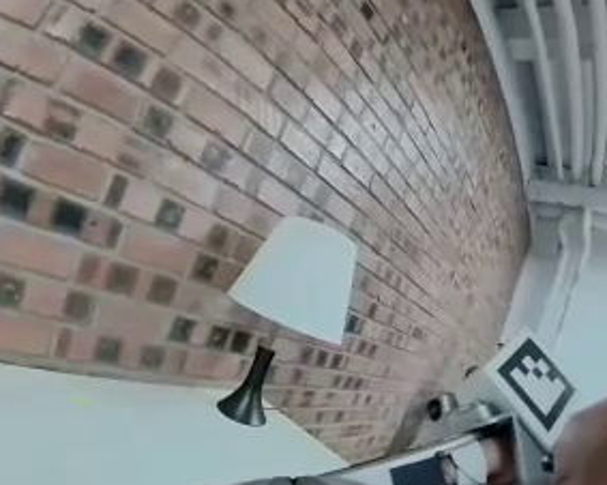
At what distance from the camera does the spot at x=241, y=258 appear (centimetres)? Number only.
60.3
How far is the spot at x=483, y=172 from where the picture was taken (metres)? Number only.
1.447
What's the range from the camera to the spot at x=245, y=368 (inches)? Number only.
25.2
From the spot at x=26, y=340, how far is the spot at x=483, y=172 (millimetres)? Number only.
1711
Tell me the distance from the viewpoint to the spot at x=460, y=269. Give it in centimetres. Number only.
141.9
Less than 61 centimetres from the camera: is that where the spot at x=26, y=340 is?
yes
